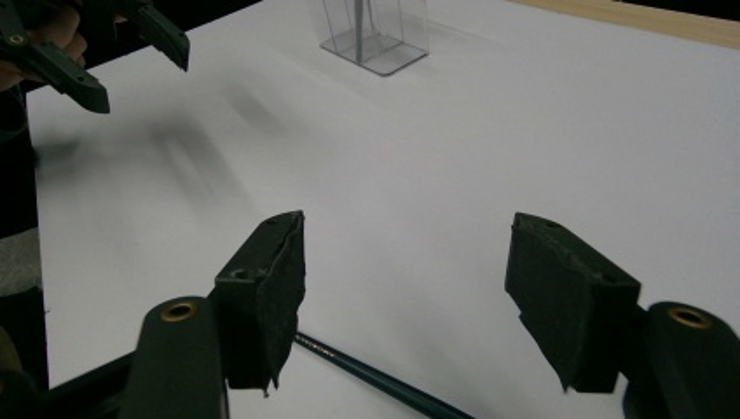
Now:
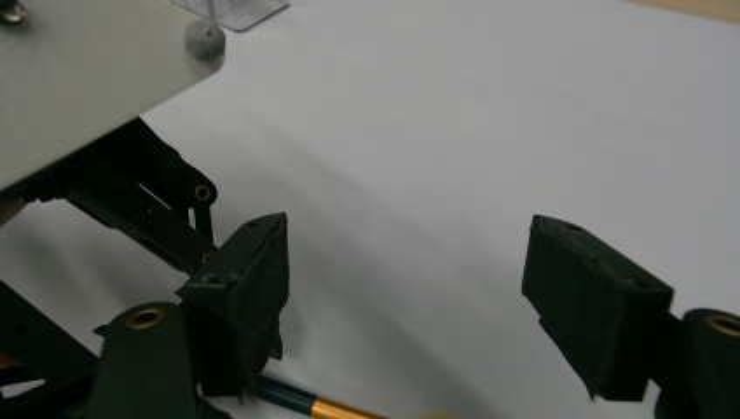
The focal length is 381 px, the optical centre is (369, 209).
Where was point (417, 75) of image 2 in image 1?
[562, 127]
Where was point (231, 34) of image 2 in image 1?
[376, 77]
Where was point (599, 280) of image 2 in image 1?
on the gripper
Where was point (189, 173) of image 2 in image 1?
moved
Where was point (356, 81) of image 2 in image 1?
[499, 128]
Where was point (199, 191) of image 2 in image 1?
moved
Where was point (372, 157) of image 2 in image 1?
[521, 203]
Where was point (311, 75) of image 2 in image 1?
[454, 120]
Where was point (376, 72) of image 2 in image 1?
[518, 121]
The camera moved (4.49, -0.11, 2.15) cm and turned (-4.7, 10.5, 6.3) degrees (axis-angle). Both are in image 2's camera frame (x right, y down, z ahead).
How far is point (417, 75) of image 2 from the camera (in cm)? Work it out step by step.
In image 1: (562, 127)
Lens distortion: small
Corrected for the turn = (562, 127) rotated by (4.7, -10.5, -6.3) degrees = (473, 84)
Parallax in x = 473 − 417 = 56 px
Pixels from centre = 473 − 369 = 104 px
Depth = (focal length × move right − pixels from centre × move ahead) / parallax = (381 × 4.49 − 104 × 2.15) / 56 = (1710.69 − 223.6) / 56 = 1487.09 / 56 = 26.6 cm
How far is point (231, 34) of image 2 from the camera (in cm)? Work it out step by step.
In image 1: (376, 77)
Lens distortion: small
Corrected for the turn = (376, 77) rotated by (4.7, -10.5, -6.3) degrees = (288, 42)
Parallax in x = 288 − 231 = 57 px
Pixels from centre = 288 − 369 = -81 px
Depth = (focal length × move right − pixels from centre × move ahead) / parallax = (381 × 4.49 − (-81) × 2.15) / 57 = (1710.69 − (-174.15)) / 57 = 1884.84 / 57 = 33.1 cm
